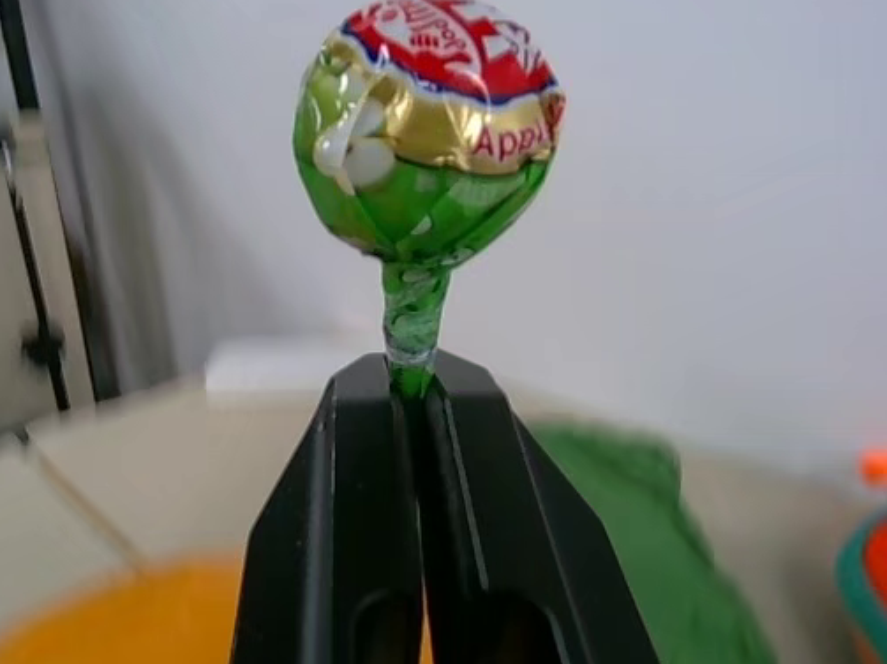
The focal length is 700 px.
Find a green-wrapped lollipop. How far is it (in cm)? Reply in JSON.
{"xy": [425, 125], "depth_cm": 7.1}
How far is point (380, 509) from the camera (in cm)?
6.3
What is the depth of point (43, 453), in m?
0.580
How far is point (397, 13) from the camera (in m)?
0.078
